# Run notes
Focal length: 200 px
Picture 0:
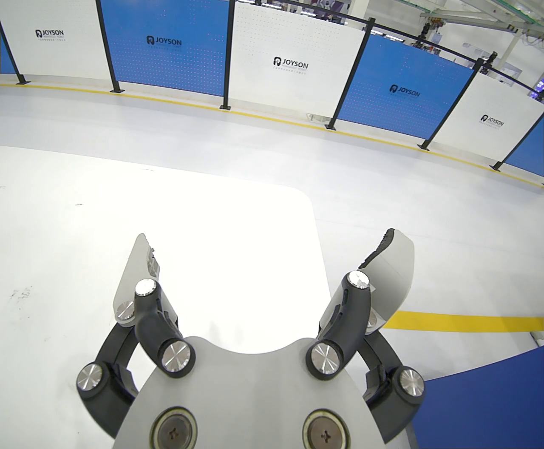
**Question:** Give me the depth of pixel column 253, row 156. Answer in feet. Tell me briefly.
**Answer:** Around 6.0 ft.

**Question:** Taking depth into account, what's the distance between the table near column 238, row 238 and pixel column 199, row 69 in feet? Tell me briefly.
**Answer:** approx 8.5 ft

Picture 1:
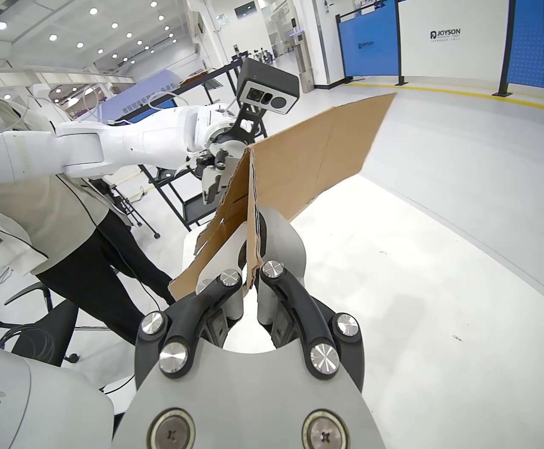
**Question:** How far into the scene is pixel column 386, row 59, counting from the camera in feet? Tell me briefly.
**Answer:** 8.8 ft, roughly.

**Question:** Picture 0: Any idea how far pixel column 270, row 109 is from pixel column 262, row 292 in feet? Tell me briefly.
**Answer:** About 8.4 ft, straight-line.

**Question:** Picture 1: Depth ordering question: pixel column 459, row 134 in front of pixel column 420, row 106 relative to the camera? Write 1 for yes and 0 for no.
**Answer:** 1

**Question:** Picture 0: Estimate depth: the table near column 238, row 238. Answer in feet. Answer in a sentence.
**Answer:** I'd say 1.1 ft.

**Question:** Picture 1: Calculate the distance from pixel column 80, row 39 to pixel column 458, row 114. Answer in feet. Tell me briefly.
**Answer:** ~22.4 ft

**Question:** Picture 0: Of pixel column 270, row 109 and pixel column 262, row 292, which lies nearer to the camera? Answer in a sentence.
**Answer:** Pixel column 262, row 292 is closer.

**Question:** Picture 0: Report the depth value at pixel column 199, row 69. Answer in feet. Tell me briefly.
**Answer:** Depth: 7.2 ft.

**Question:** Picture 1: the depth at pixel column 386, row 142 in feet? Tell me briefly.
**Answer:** 6.0 ft, roughly.

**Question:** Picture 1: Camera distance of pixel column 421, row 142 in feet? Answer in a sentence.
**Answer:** It's about 5.3 ft away.

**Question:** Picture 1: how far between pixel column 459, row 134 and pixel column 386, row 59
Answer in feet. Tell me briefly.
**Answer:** About 6.5 ft apart.

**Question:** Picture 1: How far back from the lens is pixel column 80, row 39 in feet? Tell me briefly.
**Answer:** 13.3 ft or so.

